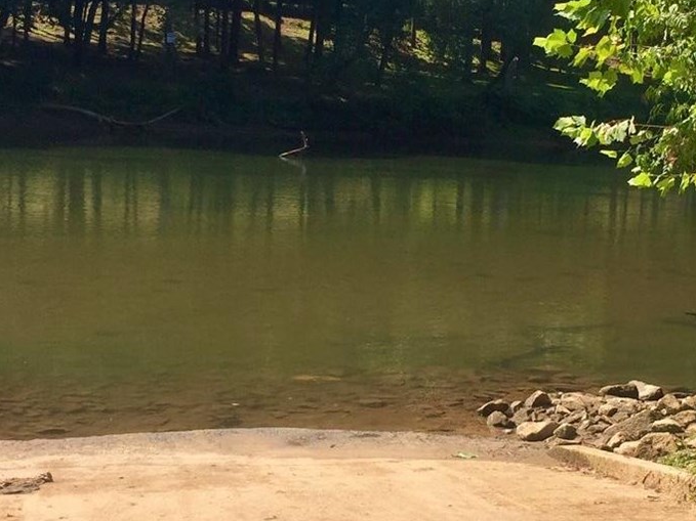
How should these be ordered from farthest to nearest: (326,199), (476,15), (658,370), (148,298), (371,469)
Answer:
(476,15)
(326,199)
(148,298)
(658,370)
(371,469)

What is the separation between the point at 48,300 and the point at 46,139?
3232 centimetres

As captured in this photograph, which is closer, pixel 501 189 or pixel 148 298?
pixel 148 298

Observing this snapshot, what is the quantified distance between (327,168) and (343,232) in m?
17.6

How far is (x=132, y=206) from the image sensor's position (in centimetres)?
2896

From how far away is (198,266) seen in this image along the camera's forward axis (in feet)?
68.3

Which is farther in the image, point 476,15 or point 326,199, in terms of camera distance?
point 476,15

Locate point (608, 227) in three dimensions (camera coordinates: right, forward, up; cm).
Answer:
(540, 2852, 68)

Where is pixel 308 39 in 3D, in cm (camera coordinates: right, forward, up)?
(-196, 7010, 1108)

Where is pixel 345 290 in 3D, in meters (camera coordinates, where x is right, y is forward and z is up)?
(-0.02, 19.13, -0.41)

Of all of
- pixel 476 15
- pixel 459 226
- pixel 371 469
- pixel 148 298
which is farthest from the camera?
pixel 476 15

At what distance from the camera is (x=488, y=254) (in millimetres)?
23350

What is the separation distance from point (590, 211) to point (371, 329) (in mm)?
16742

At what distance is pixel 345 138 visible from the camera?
190ft

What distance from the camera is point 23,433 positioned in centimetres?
1143

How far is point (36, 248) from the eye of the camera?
22.1m

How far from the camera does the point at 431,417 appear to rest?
487 inches

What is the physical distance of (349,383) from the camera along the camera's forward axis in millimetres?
13649

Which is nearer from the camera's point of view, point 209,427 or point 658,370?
point 209,427

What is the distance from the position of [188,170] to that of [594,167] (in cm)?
1723

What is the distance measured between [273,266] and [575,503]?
14.3m

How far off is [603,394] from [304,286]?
23.5 feet

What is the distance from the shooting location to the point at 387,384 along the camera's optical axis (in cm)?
1364
